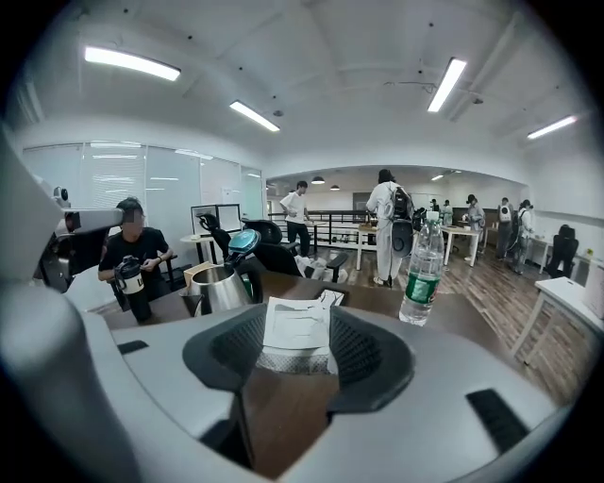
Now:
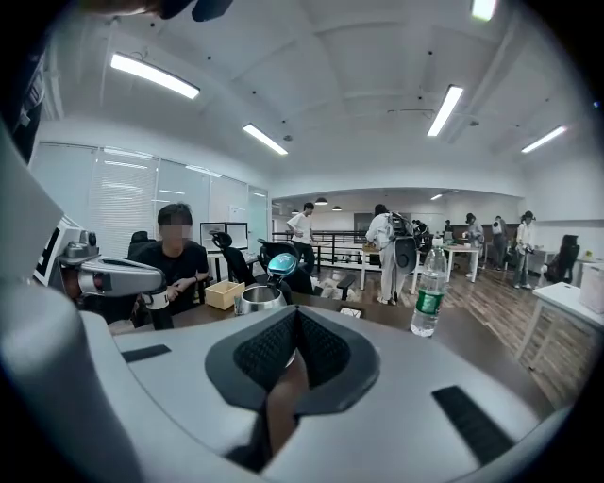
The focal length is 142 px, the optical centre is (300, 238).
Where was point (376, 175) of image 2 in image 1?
[374, 152]
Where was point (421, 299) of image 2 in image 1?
[411, 284]
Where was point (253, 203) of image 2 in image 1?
[247, 184]
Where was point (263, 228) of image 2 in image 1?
[259, 210]
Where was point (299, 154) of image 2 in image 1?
[292, 130]
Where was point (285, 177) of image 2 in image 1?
[279, 156]
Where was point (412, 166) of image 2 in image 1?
[412, 143]
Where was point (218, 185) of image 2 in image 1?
[209, 167]
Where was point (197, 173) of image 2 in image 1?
[187, 156]
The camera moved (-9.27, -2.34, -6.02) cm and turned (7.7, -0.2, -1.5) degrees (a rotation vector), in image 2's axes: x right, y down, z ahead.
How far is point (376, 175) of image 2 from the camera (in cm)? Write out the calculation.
In image 1: (374, 152)
Lens distortion: too large to triangulate
Depth ≈ 317.4 cm
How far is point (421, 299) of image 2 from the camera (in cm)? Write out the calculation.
In image 1: (411, 284)
Lens distortion: too large to triangulate
Depth ≈ 35.2 cm
